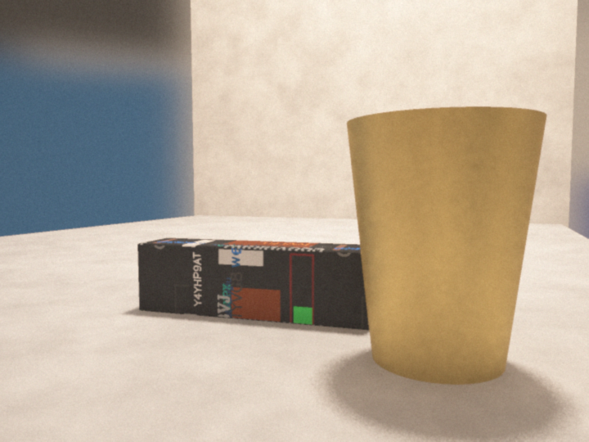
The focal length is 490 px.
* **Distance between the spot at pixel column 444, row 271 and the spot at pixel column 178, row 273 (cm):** 16.9
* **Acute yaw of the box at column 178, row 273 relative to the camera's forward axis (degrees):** 73
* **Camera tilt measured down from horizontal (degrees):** 4
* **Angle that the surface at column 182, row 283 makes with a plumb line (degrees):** 0
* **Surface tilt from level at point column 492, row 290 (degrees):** 83
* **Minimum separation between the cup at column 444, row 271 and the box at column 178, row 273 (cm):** 1.5
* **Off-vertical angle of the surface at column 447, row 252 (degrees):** 7
